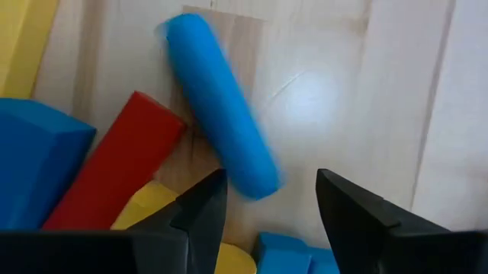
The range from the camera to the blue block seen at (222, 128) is 4 in.
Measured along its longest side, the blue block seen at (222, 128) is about 3 in.
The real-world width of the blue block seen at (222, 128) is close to 1 in.
